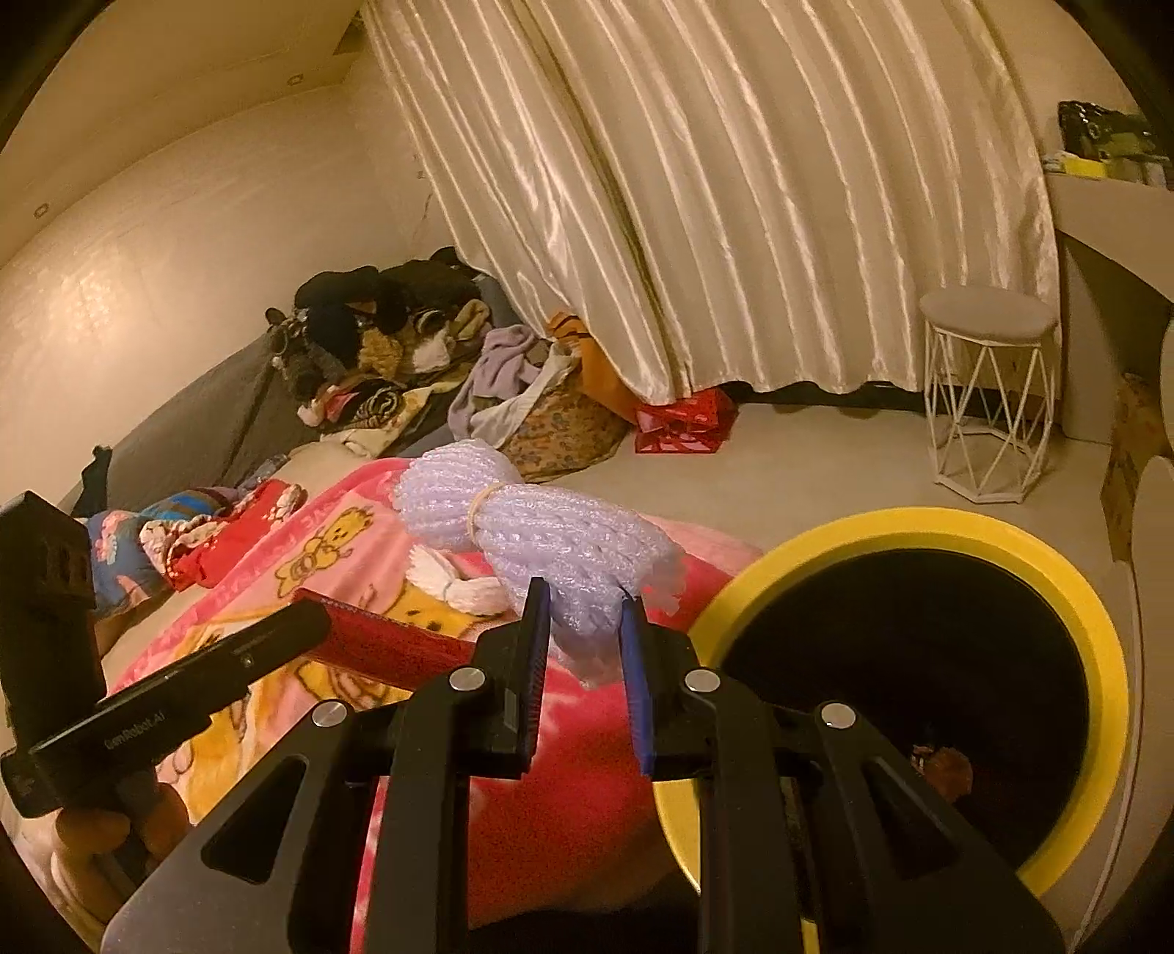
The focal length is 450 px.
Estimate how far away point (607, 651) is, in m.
0.117
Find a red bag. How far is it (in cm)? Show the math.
Position in the image: (695, 425)
Edge pixels: (637, 420), (734, 420)
Apparent span = 734 - 637 = 97 px
True span: about 34.3 cm
Distance from the camera = focal length * true span / apparent span = 450 * 34.3 / 97 = 159.1 cm
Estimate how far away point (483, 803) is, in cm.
21.3
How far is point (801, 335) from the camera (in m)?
1.178
